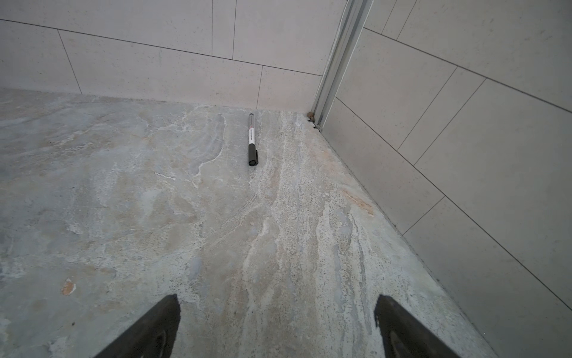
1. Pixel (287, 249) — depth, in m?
0.211 meters
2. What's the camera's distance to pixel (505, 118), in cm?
20.8 centimeters
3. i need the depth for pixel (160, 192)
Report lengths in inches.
8.9 inches
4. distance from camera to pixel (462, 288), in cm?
24.7 centimeters
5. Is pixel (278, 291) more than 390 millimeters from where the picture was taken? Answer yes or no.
No
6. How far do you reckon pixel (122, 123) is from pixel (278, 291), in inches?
12.5 inches
